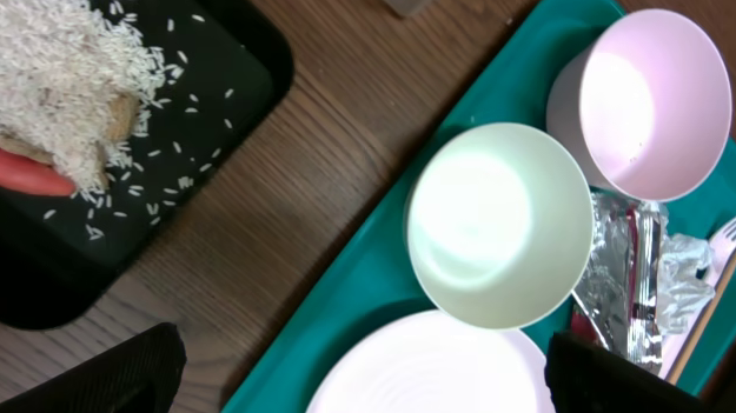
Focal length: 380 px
Question: quick check: the spot at column 397, row 291 or the spot at column 643, row 384 closer to cam?
Answer: the spot at column 643, row 384

Question: Tell me the distance from the viewpoint to the spot at column 634, row 202.
Answer: 0.233 m

Question: What's the as-the-crow-flies distance from the spot at column 80, row 52 to the spot at column 643, row 384?
Answer: 0.256 m

Question: Tell me the distance from the viewpoint to the spot at column 204, row 74.
Answer: 0.218 m

